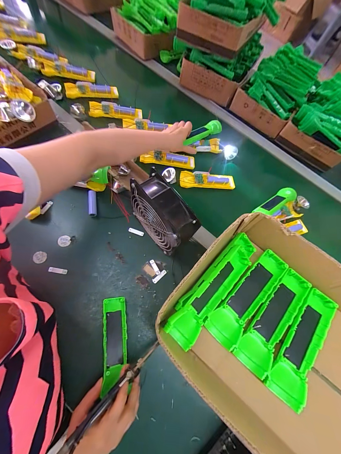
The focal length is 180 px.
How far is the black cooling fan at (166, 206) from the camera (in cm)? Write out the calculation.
Endpoints: (131, 179), (182, 244)
True span ≈ 17.7 cm
Span in the image = sqrt((182 - 131)^2 + (244 - 179)^2) = 83 px
Distance = focal length * true span / span in the image = 180 * 17.7 / 83 = 38.4 cm
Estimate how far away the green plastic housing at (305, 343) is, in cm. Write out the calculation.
Endpoints: (329, 298), (281, 400)
True span ≈ 16.9 cm
Span in the image = sqrt((329 - 281)^2 + (400 - 298)^2) = 113 px
Distance = focal length * true span / span in the image = 180 * 16.9 / 113 = 26.9 cm
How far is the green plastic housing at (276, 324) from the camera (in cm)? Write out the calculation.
Endpoints: (301, 276), (246, 367)
True span ≈ 16.2 cm
Span in the image = sqrt((301 - 246)^2 + (367 - 276)^2) = 106 px
Distance = focal length * true span / span in the image = 180 * 16.2 / 106 = 27.5 cm
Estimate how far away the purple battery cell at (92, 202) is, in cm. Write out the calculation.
Endpoints: (92, 190), (92, 217)
True span ≈ 6.6 cm
Span in the image = 217 - 190 = 27 px
Distance = focal length * true span / span in the image = 180 * 6.6 / 27 = 44.0 cm
